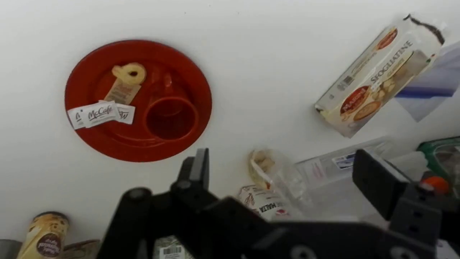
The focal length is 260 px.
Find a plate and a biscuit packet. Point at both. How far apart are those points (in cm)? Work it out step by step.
Plate: pixel (143, 155), depth ≈ 55.0 cm
Biscuit packet: pixel (381, 79), depth ≈ 53.1 cm
Difference in the image plane ≈ 50.8 cm
Depth difference = 55.0 − 53.1 = 1.9 cm
Straight-line distance = √(difference in the image plane² + depth difference²) = √(50.8² + 1.9²) = 50.8 cm
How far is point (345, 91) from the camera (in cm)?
54.5
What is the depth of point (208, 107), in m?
0.52
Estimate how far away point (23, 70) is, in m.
0.42
